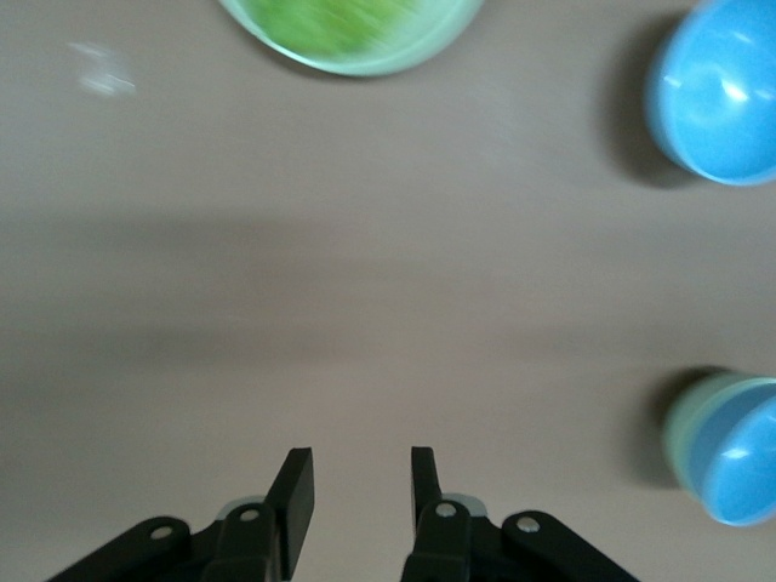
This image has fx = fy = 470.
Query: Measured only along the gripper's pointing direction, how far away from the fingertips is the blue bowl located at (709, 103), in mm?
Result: Roughly 217 millimeters ahead of the tips.
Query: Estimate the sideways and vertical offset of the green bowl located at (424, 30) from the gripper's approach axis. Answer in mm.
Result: The alignment correction needed for the green bowl located at (424, 30) in gripper coordinates is 33 millimeters to the right and 232 millimeters up.
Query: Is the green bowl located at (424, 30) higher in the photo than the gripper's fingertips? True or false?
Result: True.
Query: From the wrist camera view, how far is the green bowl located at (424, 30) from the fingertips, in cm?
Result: The fingertips are 29.6 centimeters from the green bowl located at (424, 30).
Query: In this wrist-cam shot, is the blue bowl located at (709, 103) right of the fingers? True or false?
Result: true
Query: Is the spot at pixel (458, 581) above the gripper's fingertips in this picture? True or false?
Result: False.
